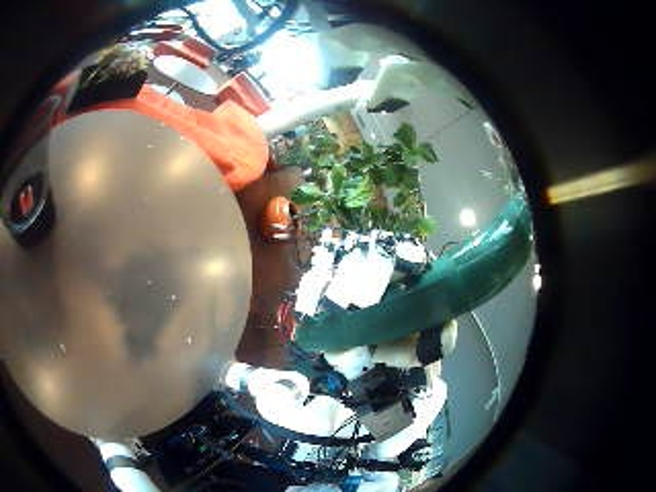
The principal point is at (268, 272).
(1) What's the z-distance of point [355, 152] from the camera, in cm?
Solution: That's 140.3 centimetres.
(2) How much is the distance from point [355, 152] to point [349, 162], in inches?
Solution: The distance is about 6.8 inches.
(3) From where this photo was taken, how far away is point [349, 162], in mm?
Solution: Somewhere near 1481 millimetres.
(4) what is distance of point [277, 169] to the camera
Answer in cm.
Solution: The depth is 262.7 centimetres.
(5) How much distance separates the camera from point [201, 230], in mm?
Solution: That's 437 millimetres.
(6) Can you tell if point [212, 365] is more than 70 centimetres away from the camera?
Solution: no
